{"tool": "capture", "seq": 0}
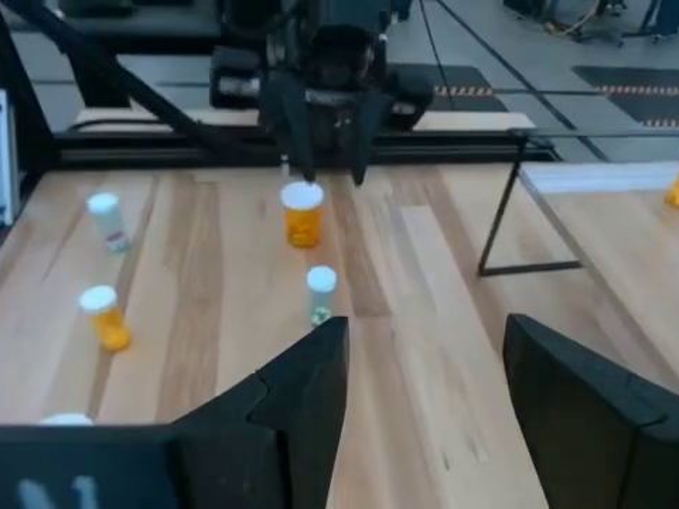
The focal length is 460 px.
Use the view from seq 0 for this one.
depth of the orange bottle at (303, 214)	51 centimetres
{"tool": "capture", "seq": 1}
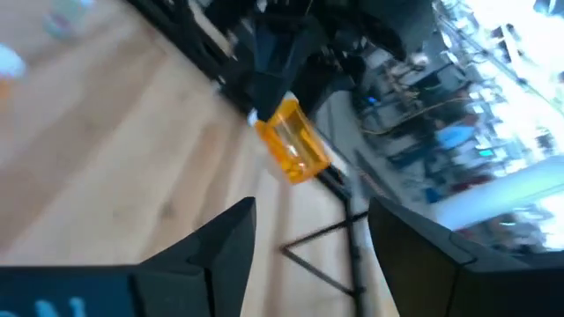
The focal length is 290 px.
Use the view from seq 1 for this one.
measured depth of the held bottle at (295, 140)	23 centimetres
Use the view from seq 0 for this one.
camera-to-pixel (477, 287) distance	51 centimetres
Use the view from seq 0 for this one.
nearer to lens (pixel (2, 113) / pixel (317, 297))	pixel (317, 297)
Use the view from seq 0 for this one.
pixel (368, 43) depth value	36 centimetres
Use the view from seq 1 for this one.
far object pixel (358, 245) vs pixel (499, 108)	pixel (499, 108)
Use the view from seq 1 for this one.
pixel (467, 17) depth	442 centimetres
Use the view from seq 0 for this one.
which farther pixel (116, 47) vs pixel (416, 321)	pixel (116, 47)
